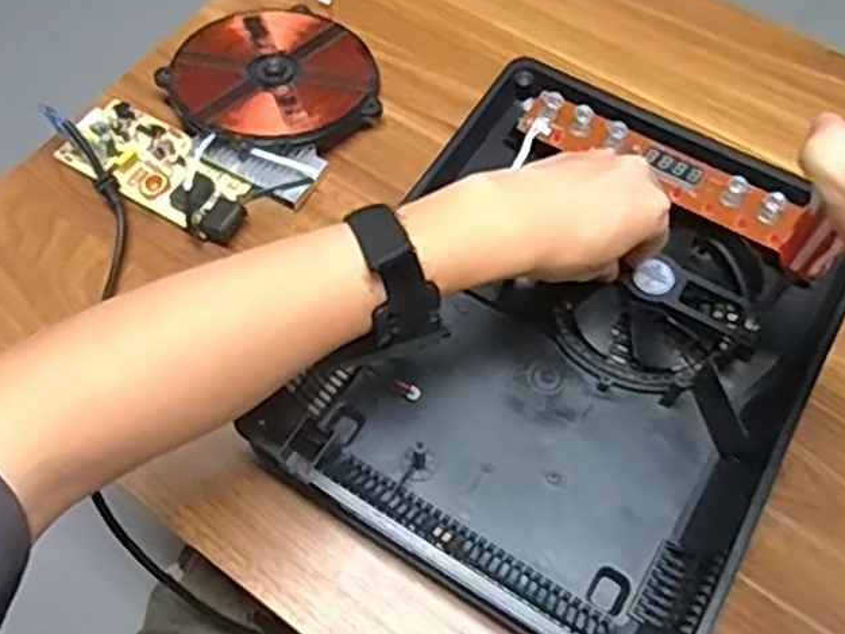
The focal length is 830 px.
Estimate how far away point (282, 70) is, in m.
0.63
